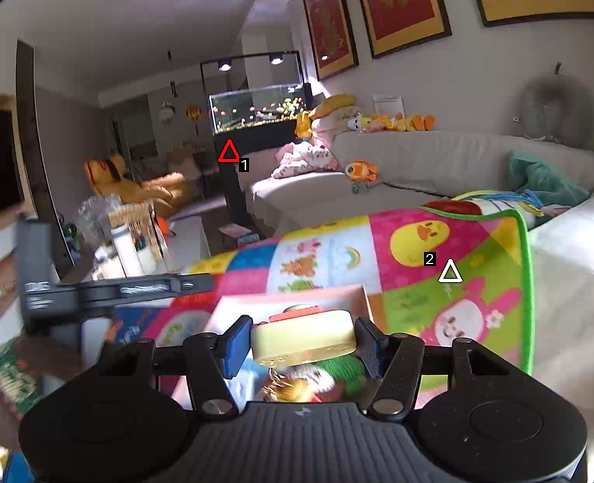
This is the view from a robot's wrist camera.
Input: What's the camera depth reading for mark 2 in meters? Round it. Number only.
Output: 0.4
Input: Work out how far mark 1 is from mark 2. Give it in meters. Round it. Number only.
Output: 2.3
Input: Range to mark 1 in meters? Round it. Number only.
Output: 2.4
